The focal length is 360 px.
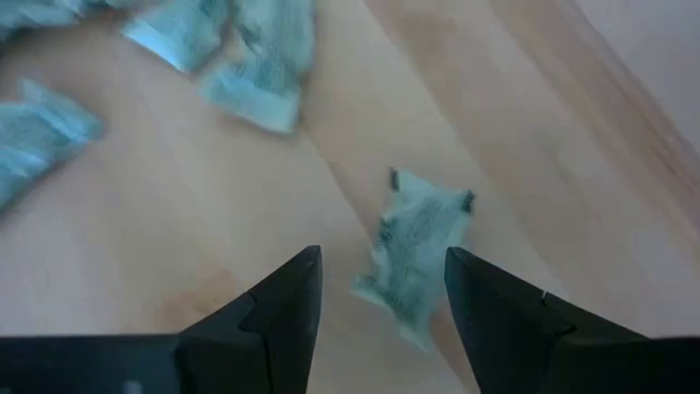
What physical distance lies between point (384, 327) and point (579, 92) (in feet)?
0.382

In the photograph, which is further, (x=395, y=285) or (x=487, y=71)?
(x=487, y=71)

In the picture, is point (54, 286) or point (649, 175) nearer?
point (54, 286)

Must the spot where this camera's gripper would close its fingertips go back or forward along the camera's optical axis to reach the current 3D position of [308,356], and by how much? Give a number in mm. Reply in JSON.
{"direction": "back", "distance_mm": 21}

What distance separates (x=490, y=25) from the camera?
0.140 m

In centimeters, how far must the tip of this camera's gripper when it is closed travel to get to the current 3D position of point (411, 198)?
2.3

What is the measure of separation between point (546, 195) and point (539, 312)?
0.241 ft

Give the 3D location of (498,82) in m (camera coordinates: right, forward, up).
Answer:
(0.055, 0.135, 0.046)

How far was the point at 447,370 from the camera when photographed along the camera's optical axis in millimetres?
110

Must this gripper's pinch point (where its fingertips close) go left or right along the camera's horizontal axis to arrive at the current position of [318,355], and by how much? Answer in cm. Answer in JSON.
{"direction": "left", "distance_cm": 2.1}

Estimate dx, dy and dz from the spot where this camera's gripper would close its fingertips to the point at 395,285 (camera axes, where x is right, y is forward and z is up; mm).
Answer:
(3, 1, -7)

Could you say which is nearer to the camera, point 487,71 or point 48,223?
point 48,223

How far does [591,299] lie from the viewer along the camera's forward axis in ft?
0.392

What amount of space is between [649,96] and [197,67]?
0.174 metres

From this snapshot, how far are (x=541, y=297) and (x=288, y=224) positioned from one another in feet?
0.246

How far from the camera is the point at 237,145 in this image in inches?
4.72

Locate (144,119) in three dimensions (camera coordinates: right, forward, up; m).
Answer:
(-0.070, 0.119, 0.028)

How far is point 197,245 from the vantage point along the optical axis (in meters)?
0.112

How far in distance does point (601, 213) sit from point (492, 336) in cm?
8.1

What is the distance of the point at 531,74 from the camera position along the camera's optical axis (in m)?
0.137

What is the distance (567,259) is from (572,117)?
5.5cm

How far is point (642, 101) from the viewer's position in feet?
0.457

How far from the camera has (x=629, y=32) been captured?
0.479 feet

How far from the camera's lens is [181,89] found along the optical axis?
122 mm

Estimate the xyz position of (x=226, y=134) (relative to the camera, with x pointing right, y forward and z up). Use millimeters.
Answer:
(-43, 120, 23)
